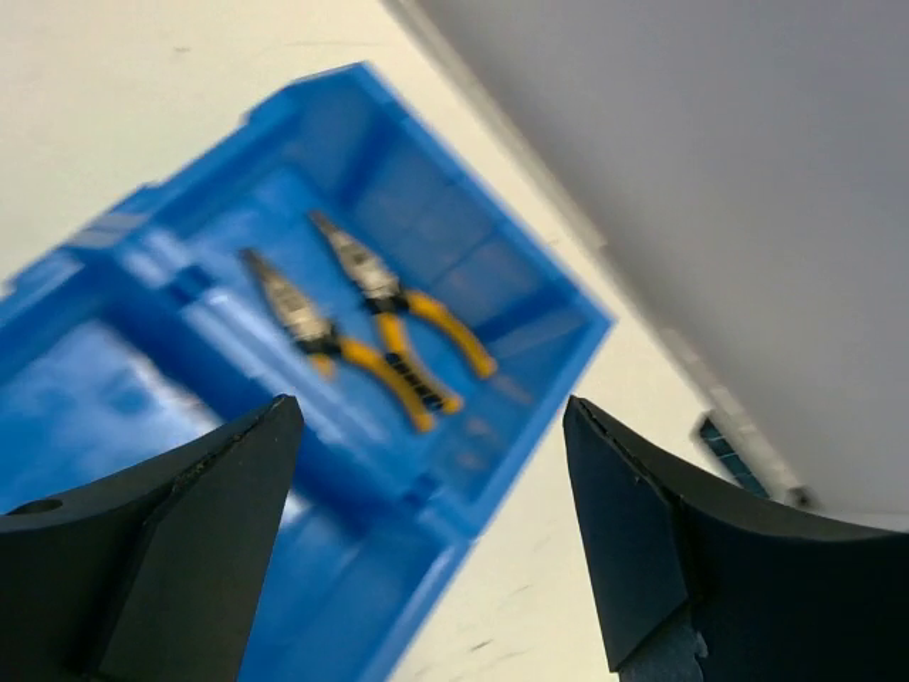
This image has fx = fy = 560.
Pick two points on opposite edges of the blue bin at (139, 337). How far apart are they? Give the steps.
Actual size: about 23.0 cm
Edge pixels: (90, 224), (496, 504)
Size in the image = sqrt((496 - 90)^2 + (504 - 224)^2) = 493 px
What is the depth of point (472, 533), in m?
0.259
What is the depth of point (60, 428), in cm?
28.9
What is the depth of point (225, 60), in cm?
37.6
